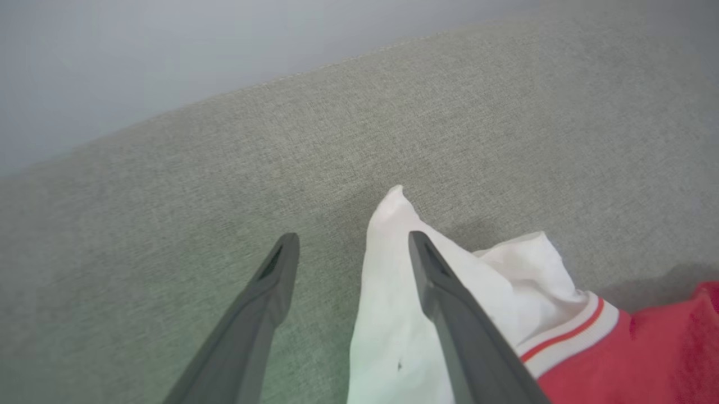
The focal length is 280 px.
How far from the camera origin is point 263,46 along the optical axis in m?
0.270

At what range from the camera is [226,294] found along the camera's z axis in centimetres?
14.9

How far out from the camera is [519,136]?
0.206 meters

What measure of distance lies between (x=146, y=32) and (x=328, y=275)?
0.244 metres

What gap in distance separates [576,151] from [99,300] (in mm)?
327

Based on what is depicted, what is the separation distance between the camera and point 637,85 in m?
0.250

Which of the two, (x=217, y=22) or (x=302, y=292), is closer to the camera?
(x=302, y=292)

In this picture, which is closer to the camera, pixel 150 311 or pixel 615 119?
pixel 150 311

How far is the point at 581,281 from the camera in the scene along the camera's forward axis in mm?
174

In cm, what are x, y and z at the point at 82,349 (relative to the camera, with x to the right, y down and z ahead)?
(-14.2, 8.0, 13.4)

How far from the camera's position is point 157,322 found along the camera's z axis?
0.463 ft

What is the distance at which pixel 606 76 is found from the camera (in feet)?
0.804

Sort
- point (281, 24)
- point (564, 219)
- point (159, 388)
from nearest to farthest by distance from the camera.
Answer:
point (159, 388)
point (564, 219)
point (281, 24)

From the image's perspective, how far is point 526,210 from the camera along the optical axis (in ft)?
0.608

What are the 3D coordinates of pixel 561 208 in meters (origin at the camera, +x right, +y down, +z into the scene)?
(0.143, 0.010, 0.190)

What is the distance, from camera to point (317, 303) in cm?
15.3

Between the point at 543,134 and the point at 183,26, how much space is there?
0.304 meters

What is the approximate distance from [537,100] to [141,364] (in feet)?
1.032

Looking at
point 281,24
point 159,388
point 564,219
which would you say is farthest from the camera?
point 281,24

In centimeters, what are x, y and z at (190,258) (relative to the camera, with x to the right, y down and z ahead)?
(-9.2, 3.5, 15.0)

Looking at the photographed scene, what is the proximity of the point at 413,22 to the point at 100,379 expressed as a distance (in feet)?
1.298

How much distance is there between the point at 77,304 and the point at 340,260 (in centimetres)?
14.2
